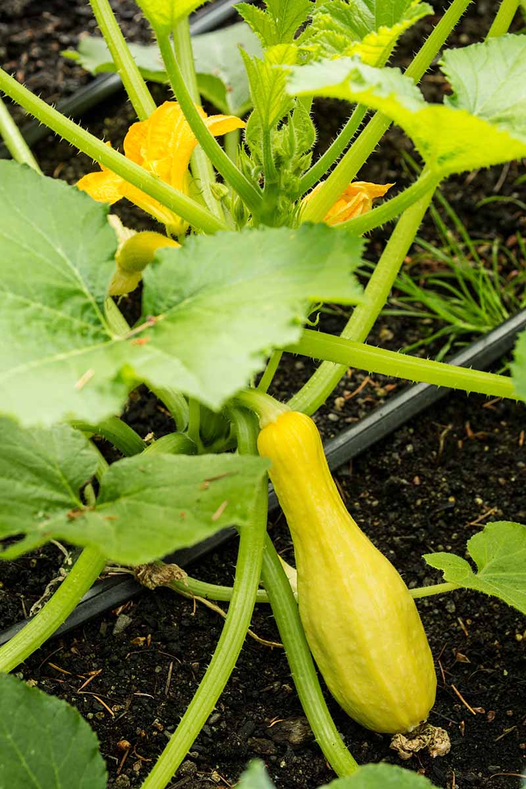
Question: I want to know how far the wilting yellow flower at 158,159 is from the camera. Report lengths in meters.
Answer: Approximately 0.931 meters

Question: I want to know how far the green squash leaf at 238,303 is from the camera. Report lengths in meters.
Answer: Approximately 0.761 meters

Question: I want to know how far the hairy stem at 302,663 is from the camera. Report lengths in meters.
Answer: Approximately 0.924 meters

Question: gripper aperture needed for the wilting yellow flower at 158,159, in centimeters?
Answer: Approximately 10.3 centimeters

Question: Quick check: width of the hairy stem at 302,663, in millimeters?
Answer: Approximately 14 millimeters

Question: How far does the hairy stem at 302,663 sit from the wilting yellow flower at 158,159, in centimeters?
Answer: Approximately 33.9 centimeters

